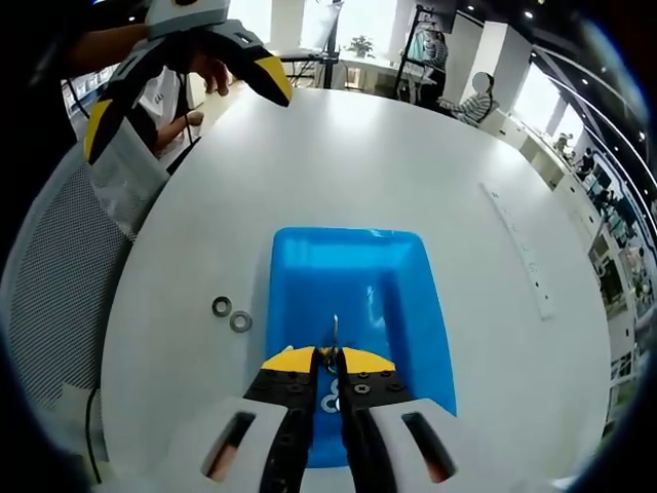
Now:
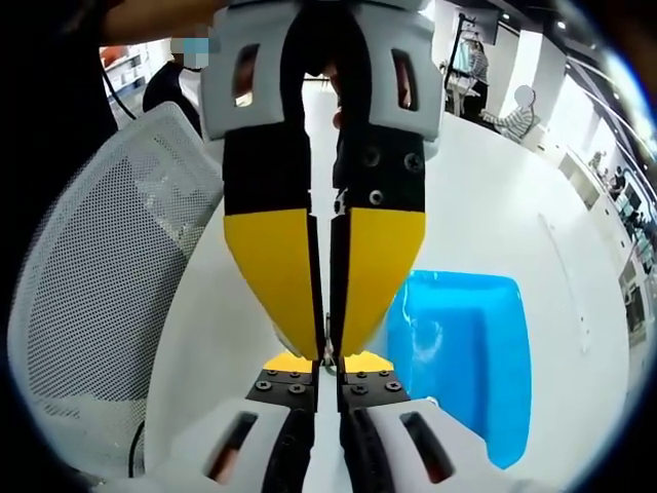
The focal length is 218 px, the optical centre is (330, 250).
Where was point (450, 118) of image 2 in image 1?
[390, 102]
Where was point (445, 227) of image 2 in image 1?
[356, 196]
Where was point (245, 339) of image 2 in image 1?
[167, 304]
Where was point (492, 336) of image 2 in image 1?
[402, 296]
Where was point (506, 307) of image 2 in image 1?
[411, 264]
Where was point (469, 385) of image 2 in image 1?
[380, 349]
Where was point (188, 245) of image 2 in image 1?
[132, 235]
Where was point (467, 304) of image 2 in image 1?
[368, 263]
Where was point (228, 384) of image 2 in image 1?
[154, 345]
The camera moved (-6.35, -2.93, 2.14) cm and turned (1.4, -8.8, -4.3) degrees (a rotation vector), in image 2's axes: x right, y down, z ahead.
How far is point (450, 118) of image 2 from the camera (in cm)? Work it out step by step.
Same point in image 1: (390, 102)
Lens distortion: too large to triangulate
Estimated depth ≈ 51.4 cm
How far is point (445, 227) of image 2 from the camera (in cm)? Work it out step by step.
Same point in image 1: (356, 196)
Lens distortion: too large to triangulate
Estimated depth ≈ 24.3 cm
